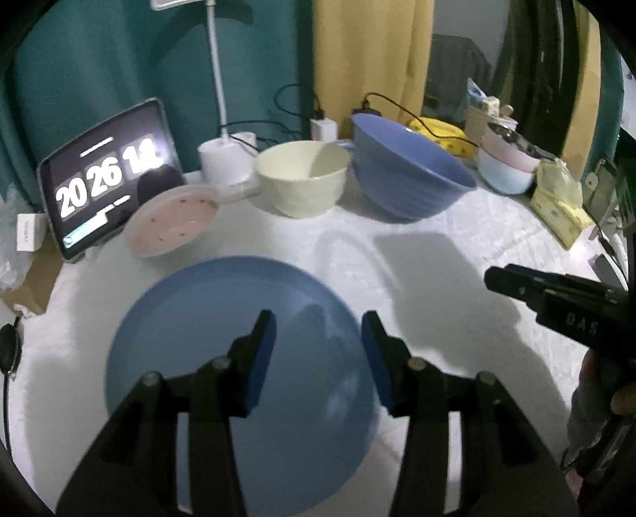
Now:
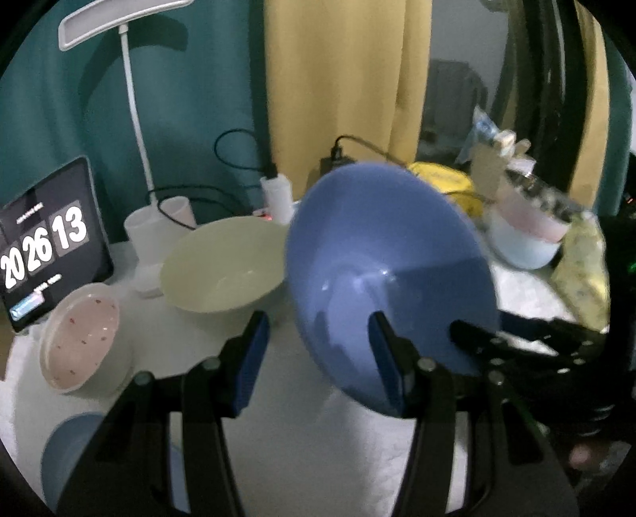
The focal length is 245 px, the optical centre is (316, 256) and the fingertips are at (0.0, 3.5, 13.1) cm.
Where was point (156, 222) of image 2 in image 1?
[230, 146]
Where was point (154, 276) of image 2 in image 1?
[227, 188]
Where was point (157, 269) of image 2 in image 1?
[228, 183]
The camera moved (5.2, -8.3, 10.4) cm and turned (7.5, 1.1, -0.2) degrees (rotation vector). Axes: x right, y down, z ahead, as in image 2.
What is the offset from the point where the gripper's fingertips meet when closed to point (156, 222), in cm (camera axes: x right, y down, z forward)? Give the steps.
Match in image 1: (230, 146)
Lens distortion: too large to triangulate
Depth ≈ 23.5 cm
Right of the camera ≈ -18.4 cm
Down from the camera ≈ -4.0 cm
From the fingertips = (right, down, depth) − fingertips = (-18.4, -4.0, 23.5) − (0.0, 3.5, 13.1) = (-18.4, -7.5, 10.4) cm
Would the fingertips close on that exact spot? no
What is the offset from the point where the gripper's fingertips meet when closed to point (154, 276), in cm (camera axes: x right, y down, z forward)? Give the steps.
Match in image 1: (227, 188)
Lens distortion: too large to triangulate
Depth ≈ 24.6 cm
Right of the camera ≈ -19.3 cm
Down from the camera ≈ 2.4 cm
From the fingertips = (right, down, depth) − fingertips = (-19.3, 2.4, 24.6) − (0.0, 3.5, 13.1) = (-19.3, -1.1, 11.5) cm
Would the fingertips close on that exact spot? no
